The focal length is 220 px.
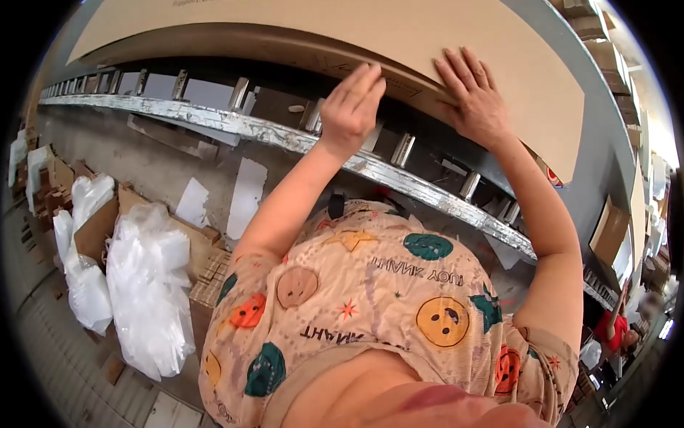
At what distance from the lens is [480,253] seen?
1514 mm

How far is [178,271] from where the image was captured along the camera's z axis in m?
1.241

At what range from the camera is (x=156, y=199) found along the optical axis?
1.326 meters

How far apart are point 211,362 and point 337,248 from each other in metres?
0.166

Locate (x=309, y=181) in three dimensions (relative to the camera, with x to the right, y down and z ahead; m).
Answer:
(-0.047, -0.048, 0.324)

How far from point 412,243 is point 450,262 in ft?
0.152

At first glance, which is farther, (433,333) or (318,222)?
(318,222)

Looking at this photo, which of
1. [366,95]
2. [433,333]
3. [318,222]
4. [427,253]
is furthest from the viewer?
[318,222]

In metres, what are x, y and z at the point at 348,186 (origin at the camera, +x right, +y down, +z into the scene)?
(0.039, -0.157, 1.264)

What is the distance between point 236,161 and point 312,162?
3.593ft

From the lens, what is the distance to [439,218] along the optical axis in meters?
1.393

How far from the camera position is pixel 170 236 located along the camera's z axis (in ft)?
3.816

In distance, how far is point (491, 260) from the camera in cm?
154.3

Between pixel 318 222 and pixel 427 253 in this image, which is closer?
pixel 427 253

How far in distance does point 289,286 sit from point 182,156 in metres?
1.498

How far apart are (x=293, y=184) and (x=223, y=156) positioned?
3.742ft

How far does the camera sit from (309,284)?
19.2 centimetres

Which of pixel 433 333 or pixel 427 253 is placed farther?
pixel 427 253

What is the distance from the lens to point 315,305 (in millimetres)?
173

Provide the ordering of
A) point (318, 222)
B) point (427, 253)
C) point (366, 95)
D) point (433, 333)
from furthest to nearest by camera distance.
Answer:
point (318, 222) → point (366, 95) → point (427, 253) → point (433, 333)

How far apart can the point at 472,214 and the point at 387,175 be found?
0.255 meters

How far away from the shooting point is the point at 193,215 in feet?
4.433

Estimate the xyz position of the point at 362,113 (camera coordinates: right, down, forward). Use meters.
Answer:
(0.025, -0.126, 0.260)
